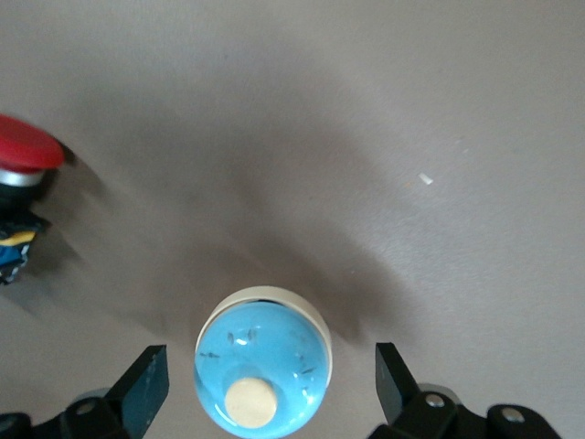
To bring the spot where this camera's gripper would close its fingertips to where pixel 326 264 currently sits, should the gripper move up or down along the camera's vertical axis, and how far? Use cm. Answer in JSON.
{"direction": "up", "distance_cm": 3.9}

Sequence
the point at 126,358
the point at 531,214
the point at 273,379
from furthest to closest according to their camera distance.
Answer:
the point at 126,358 > the point at 531,214 > the point at 273,379

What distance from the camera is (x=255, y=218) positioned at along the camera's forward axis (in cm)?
16.3

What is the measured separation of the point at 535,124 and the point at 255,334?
14.7 centimetres

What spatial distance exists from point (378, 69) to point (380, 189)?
2.04 inches

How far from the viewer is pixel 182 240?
16.7 centimetres

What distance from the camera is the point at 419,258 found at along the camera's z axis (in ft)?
0.530

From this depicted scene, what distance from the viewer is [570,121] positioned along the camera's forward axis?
0.150 metres

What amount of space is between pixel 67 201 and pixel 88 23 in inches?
3.19

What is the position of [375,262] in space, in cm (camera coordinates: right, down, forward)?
(3.7, 1.9, 16.3)

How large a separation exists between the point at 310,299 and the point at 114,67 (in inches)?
5.44

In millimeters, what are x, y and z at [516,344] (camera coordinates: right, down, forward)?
(104, 58, 164)

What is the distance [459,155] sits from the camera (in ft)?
0.506

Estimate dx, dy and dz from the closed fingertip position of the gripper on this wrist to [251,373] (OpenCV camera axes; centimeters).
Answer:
(-0.5, -0.2, -3.0)

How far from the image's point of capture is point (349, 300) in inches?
6.54

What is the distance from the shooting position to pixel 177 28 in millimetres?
153

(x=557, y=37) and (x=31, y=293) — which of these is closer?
(x=557, y=37)

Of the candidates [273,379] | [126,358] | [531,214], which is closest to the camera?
[273,379]

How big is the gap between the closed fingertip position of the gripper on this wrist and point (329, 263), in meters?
0.048

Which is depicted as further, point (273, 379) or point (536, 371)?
point (536, 371)

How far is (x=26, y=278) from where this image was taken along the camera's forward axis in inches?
6.85

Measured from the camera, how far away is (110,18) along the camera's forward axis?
154mm

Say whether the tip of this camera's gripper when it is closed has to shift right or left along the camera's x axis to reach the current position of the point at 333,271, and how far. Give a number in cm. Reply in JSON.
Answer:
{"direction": "right", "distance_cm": 2.9}

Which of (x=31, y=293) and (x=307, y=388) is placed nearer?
(x=307, y=388)

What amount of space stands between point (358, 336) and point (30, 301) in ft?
0.537

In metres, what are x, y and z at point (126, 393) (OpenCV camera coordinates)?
(-0.054, 0.056, 0.114)

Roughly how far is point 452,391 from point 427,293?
51 mm
